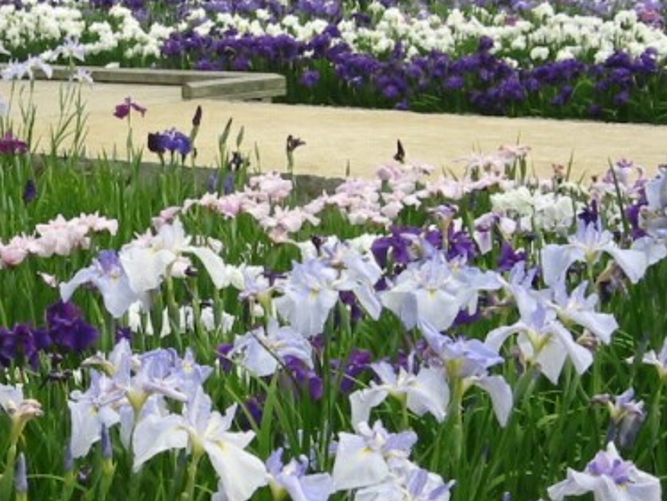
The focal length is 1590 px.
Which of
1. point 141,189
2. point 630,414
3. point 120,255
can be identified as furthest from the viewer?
point 141,189

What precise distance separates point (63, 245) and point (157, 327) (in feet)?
1.65

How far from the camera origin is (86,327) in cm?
271

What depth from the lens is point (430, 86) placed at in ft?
32.3

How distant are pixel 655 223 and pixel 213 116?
18.1 ft

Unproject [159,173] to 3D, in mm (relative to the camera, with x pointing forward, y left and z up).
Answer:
(5432, 598, 264)

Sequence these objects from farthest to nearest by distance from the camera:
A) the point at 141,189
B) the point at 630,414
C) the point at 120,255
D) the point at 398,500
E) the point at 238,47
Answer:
the point at 238,47
the point at 141,189
the point at 120,255
the point at 630,414
the point at 398,500

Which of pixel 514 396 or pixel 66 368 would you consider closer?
pixel 514 396

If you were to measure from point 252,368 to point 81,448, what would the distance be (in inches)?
17.0

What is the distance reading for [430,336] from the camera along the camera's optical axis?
86.7 inches

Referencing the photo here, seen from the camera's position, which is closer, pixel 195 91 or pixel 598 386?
pixel 598 386

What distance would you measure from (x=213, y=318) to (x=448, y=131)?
520 centimetres

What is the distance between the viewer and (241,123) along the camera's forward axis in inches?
327

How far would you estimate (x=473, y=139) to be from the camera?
7916 millimetres

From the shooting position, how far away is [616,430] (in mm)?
2464

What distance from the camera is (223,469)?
1.80m

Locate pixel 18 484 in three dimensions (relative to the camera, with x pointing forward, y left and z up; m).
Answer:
(2.09, 0.42, -0.31)

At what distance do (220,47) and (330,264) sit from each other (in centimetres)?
864

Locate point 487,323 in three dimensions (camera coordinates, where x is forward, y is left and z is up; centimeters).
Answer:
(350, -34, -16)

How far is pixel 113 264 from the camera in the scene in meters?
2.73

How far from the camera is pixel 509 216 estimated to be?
14.3 feet

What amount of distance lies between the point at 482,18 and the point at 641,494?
1103 centimetres
